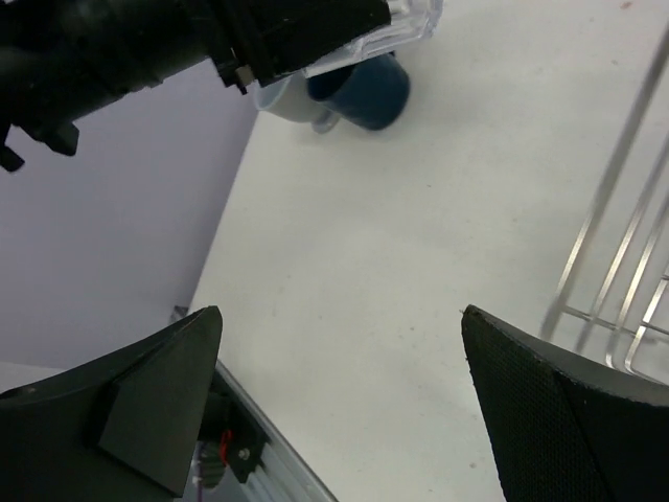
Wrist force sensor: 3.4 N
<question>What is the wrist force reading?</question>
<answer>3.4 N</answer>
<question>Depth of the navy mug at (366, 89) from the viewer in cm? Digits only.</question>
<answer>42.4</answer>
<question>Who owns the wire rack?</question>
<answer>Can't tell from the photo.</answer>
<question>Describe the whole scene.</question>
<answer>A light, mostly empty table fills the view at a tilt, with a dark blue cup and a paler one near its far edge and a metal wire rack on the right. A black robotic arm or gripper holding something clear and plastic-looking reaches in from the top left. Two dark gripper fingers frame the bottom of the image.</answer>
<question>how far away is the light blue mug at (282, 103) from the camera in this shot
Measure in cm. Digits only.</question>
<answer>50.2</answer>
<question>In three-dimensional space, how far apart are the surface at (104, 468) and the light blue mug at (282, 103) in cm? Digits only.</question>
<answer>48.4</answer>
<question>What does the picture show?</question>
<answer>A tilted view of a pale tabletop with two cups near the far edge, a metal wire rack on the right, and dark gripper parts in the foreground.</answer>
